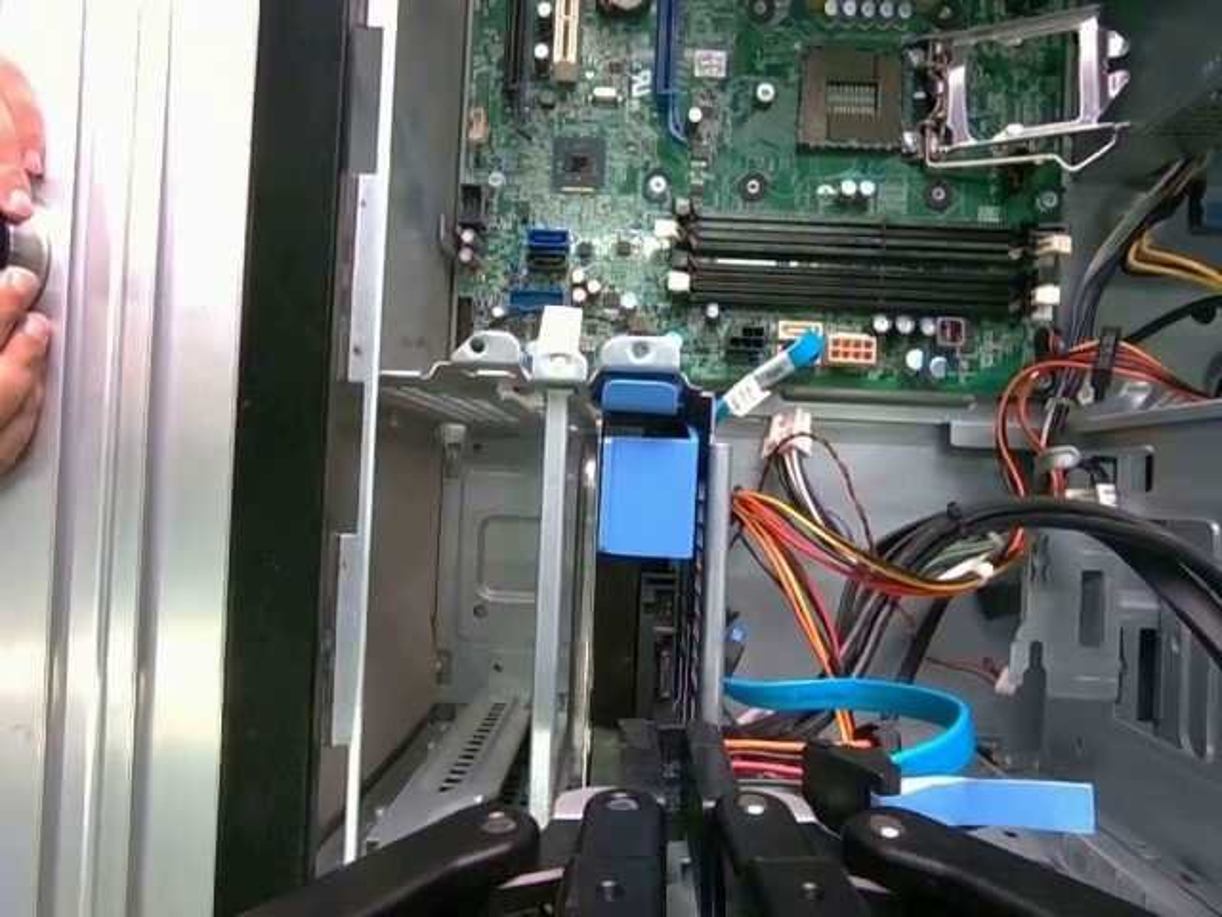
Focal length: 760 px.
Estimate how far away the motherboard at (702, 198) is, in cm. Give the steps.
Actual size ≈ 24.2 cm
Edge pixels: (461, 198), (1060, 198)
Size in the image = 1060 - 461 = 599 px
Distance = focal length × actual size / size in the image = 760 × 24.2 / 599 = 30.7 cm
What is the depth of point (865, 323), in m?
0.302
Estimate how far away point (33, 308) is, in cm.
33.3
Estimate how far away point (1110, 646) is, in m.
0.258
